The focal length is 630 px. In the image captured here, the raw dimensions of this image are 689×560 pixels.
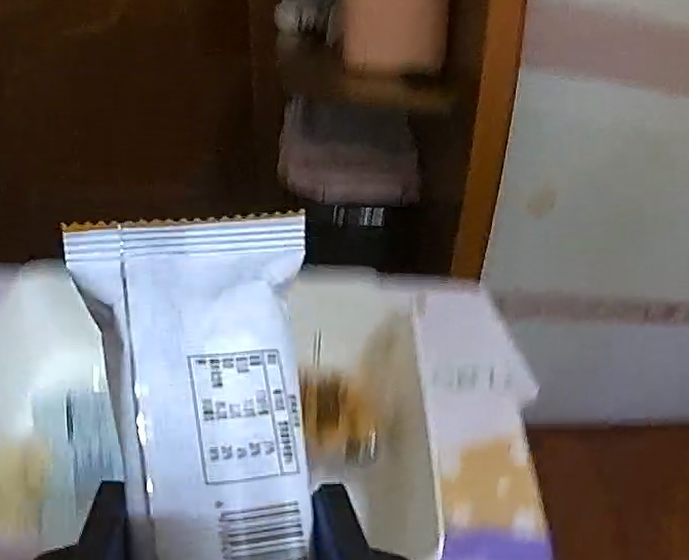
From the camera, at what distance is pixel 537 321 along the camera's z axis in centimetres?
116.7

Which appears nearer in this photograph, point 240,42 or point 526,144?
point 526,144

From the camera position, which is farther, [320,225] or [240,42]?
[240,42]

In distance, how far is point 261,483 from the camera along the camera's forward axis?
11.1 cm

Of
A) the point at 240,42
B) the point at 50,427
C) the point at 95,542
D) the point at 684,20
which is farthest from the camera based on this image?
the point at 240,42

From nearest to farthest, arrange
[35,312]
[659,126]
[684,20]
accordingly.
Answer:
[35,312], [684,20], [659,126]

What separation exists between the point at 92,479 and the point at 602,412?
124.9 centimetres

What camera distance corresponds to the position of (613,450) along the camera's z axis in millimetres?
1325

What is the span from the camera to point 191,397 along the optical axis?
0.114 meters

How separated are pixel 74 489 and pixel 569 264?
0.947m

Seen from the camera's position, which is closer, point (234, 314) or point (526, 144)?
point (234, 314)

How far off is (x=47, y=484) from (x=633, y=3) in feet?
3.131

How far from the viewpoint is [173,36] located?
140.7cm

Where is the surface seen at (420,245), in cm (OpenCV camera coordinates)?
(15.6, -7.0, 126.8)

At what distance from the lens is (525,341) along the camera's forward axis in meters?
1.196

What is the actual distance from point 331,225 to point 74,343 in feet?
2.664

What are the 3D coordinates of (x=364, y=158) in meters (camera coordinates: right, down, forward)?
(0.045, -0.245, 1.256)

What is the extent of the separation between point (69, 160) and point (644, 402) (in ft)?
5.229

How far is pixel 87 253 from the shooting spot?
12.3cm

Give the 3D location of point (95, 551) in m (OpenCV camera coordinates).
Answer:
(-0.039, 0.043, 0.087)

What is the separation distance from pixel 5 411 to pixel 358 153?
0.964 m

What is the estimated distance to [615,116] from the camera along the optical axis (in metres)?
0.919

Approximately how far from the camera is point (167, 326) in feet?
0.392
